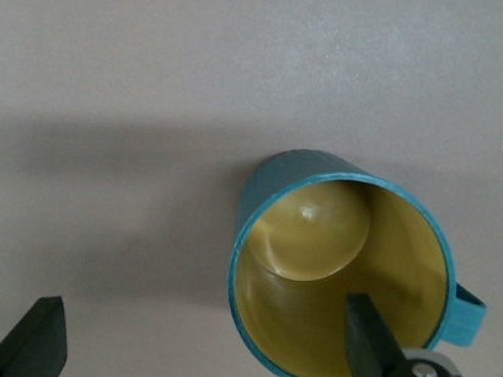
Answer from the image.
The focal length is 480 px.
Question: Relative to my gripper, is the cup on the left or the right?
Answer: Right

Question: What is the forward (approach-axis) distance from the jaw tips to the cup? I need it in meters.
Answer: 0.085 m

